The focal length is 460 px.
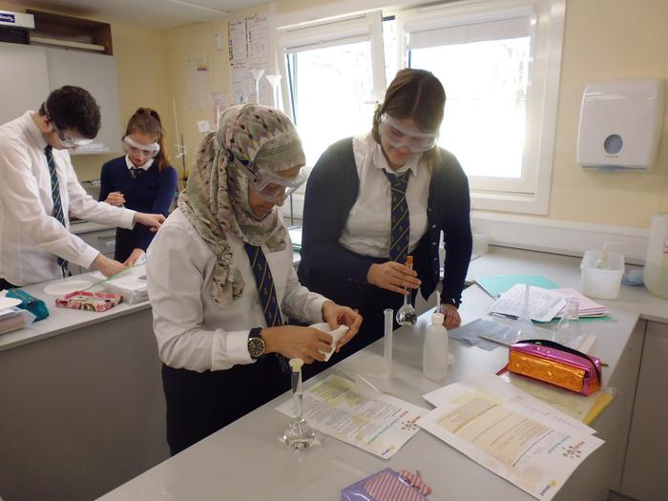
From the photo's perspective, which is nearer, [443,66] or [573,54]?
[573,54]

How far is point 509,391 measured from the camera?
3.91ft

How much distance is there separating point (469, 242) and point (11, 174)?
1.86 metres

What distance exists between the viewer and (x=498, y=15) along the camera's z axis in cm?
238

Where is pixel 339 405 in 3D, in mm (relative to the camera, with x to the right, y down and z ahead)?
(13, 383, 1143)

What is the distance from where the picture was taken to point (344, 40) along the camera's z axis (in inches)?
117

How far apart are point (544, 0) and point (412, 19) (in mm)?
701

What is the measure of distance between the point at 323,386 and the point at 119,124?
11.1 feet

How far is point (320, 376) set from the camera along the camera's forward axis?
128 cm

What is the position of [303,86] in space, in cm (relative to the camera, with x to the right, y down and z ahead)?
(-22, -122, 342)

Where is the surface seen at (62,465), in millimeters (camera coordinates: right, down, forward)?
(-1008, 797, 1714)

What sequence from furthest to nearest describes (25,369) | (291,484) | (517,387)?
(25,369) → (517,387) → (291,484)

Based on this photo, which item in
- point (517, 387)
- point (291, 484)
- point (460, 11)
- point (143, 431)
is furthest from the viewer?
point (460, 11)

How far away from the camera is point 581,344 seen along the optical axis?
1.44 meters

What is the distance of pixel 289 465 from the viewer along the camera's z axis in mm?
934

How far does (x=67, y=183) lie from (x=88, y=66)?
1714 millimetres

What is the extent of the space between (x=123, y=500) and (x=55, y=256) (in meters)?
1.72

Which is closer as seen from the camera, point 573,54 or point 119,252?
point 573,54

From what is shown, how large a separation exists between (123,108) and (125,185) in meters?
1.75

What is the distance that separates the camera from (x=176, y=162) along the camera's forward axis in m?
4.37

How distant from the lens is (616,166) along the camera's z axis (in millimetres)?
2082

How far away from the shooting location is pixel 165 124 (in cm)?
437
